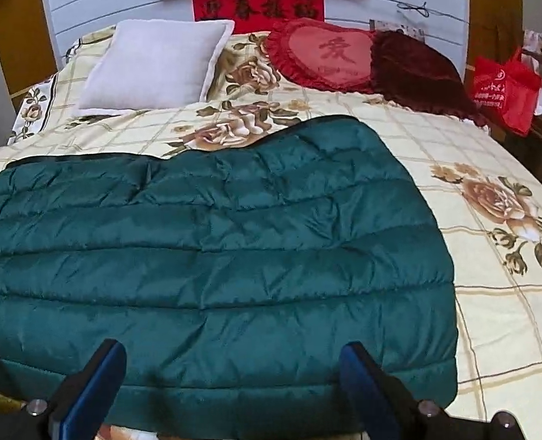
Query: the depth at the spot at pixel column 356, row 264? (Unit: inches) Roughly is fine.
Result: I'd say 7in.
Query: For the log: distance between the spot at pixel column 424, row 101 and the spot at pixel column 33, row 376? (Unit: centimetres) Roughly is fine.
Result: That's roughly 114cm.
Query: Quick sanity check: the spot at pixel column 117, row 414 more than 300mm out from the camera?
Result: No.
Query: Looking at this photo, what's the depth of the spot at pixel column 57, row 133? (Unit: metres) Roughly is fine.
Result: It's roughly 0.69m from the lens.
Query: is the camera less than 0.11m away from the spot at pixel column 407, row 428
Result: Yes.
